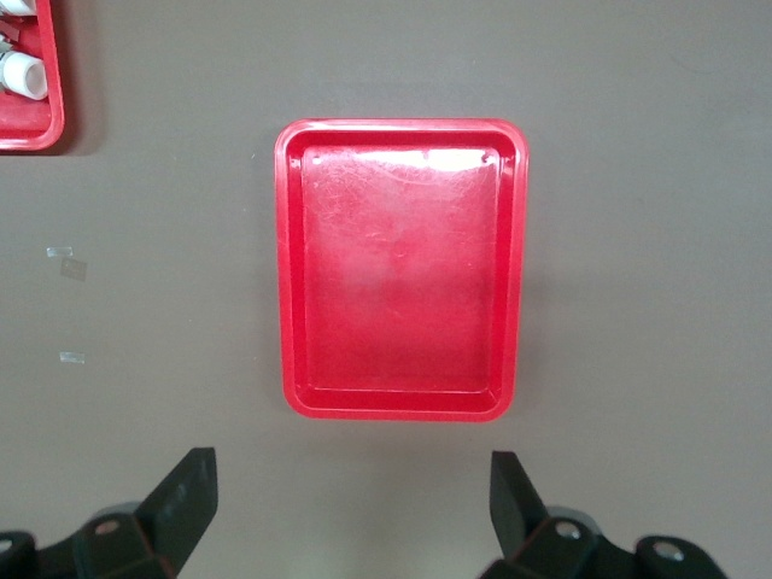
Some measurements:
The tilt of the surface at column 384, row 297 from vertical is 90°.
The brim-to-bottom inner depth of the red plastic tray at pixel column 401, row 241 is 3.0 cm.
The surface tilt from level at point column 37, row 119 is 4°.
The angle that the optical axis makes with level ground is 79°.
